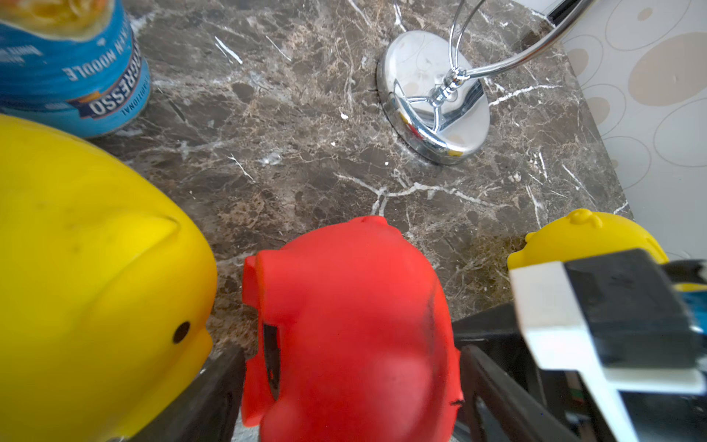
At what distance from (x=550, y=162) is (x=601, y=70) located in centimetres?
34.0

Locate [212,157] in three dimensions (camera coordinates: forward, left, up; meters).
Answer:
(0.174, 0.097, 0.042)

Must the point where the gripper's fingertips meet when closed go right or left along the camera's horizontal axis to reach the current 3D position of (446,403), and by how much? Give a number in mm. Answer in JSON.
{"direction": "right", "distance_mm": 38}

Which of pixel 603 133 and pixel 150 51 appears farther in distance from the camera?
pixel 603 133

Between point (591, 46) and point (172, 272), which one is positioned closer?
point (172, 272)

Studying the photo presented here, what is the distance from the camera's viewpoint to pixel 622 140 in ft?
1.629

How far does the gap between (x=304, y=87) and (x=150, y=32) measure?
0.368 ft

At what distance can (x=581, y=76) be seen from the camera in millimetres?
538

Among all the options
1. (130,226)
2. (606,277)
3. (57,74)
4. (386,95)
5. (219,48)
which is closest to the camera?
(130,226)

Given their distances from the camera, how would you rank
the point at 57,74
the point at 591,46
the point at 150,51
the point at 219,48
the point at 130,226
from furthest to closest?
the point at 591,46 → the point at 219,48 → the point at 150,51 → the point at 57,74 → the point at 130,226

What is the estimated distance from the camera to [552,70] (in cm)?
45.0

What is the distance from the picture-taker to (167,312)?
7.8cm

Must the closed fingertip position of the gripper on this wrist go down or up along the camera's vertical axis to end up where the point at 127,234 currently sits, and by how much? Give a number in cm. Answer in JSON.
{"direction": "up", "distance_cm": 4.7}

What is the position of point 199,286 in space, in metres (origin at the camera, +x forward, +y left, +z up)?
(0.091, 0.056, -0.023)

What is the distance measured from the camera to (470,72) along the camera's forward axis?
248 mm

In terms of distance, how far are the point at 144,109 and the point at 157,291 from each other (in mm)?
149

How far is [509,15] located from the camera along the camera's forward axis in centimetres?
43.1

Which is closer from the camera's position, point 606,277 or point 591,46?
point 606,277

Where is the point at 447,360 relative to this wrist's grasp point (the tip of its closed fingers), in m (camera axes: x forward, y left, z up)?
(0.008, -0.041, -0.004)

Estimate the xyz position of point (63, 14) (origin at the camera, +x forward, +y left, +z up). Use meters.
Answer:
(0.097, 0.113, 0.076)

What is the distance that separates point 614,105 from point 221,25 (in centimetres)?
71.1

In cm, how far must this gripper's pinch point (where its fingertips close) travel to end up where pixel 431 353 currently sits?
3.2

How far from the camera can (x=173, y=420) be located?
0.062 meters

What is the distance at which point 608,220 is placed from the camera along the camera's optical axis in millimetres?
218

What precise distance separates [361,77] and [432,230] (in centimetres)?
16.1

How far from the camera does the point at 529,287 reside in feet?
0.335

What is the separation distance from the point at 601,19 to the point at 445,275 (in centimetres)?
66.1
